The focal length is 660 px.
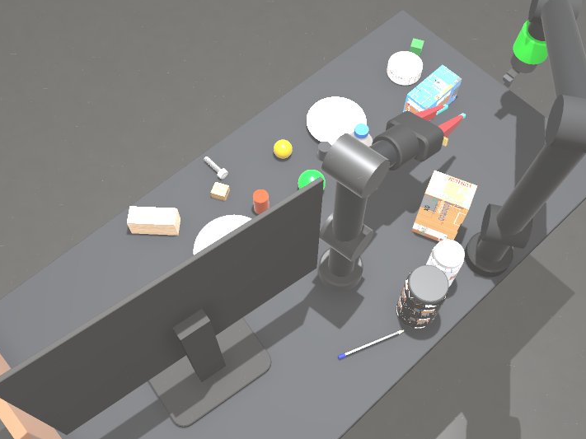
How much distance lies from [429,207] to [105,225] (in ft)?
2.283

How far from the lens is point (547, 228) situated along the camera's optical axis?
4.684ft

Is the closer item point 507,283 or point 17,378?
point 17,378

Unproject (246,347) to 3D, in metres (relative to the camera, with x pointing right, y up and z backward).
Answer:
(-0.093, -0.254, -1.294)

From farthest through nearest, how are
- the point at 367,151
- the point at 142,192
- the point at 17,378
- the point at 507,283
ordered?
the point at 142,192, the point at 507,283, the point at 367,151, the point at 17,378

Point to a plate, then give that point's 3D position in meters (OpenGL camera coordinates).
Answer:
(334, 119), at (0.098, 0.239, -1.559)

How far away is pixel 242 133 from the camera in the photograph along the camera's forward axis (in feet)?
5.071

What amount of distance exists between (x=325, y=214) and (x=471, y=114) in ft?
1.470

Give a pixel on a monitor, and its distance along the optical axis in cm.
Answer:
(168,314), 98.8 cm

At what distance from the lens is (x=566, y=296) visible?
220.4cm

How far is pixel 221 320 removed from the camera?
45.27 inches

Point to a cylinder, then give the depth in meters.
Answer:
(260,201), 1.396 meters

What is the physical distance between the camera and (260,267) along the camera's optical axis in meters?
1.071

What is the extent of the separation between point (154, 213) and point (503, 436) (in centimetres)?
130.3

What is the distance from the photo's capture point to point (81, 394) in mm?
1016

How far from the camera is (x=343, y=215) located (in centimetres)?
110.2

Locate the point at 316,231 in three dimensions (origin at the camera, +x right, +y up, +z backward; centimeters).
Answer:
(4.0, -2.1, -110.8)

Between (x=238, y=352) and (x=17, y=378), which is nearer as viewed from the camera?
(x=17, y=378)

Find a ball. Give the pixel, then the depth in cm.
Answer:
(283, 149), 147.8 cm

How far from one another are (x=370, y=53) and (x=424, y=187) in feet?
1.325

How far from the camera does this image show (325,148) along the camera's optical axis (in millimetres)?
1477
